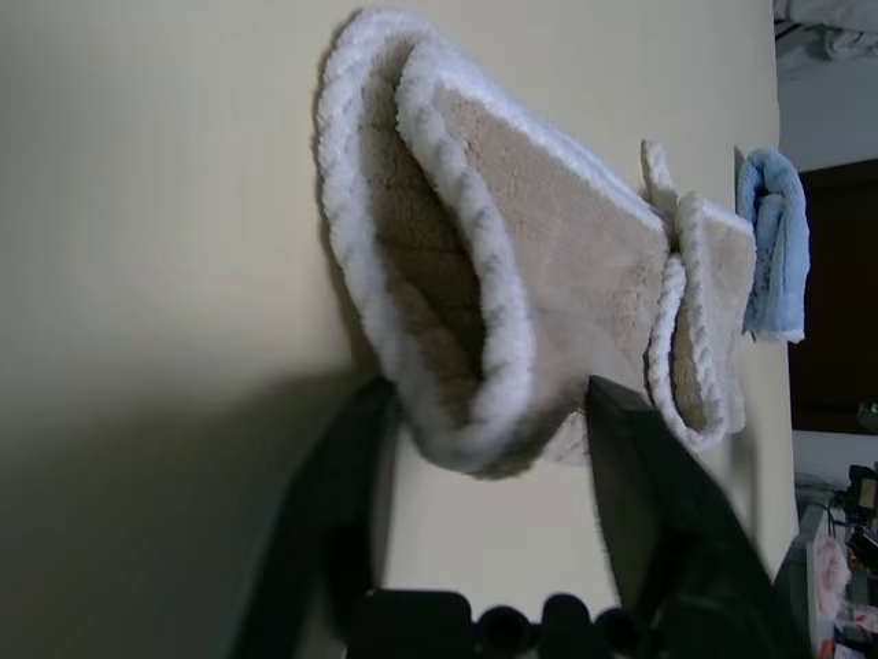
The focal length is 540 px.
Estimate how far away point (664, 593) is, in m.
0.078
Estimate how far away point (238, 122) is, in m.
0.108
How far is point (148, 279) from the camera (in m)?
0.095
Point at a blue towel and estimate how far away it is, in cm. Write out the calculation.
Location: (770, 186)
Endpoints: (769, 148), (779, 339)
Size in the image = √((779 − 769)² + (339 − 148)²) = 191 px
Actual size ≈ 14.4 cm
Depth = focal length × actual size / size in the image = 540 × 14.4 / 191 = 40.7 cm
